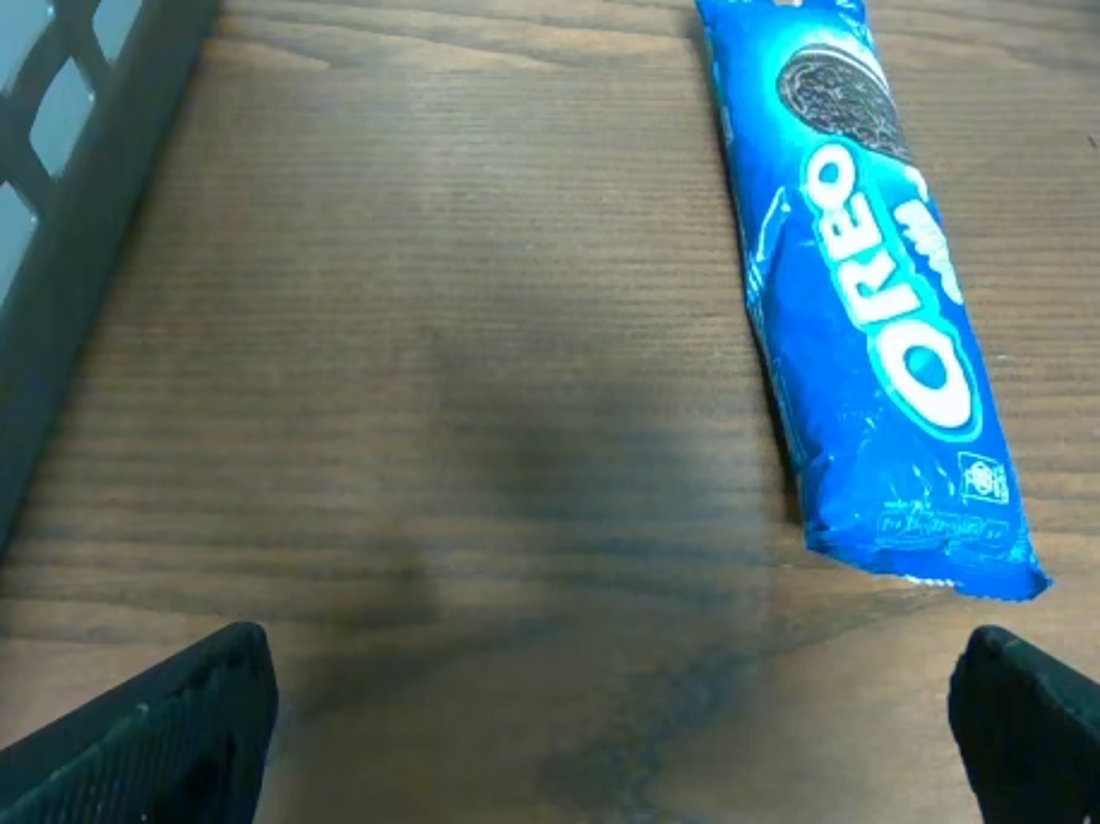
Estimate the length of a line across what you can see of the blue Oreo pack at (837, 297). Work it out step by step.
Real span ≈ 5.2 cm
Endpoints: (753, 323), (951, 264)
Span in the image = √((951 − 753)² + (323 − 264)²) = 207 px
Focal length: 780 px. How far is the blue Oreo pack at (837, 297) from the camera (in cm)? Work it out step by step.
Depth = focal length × real span ÷ span in the image = 780 × 5.2 ÷ 207 = 19.6 cm
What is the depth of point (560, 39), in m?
0.27
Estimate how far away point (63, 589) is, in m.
0.17
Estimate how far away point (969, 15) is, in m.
0.29
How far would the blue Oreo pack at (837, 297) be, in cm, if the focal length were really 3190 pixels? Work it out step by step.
Depth = focal length × real span ÷ span in the image = 3190 × 5.2 ÷ 207 = 80.1 cm
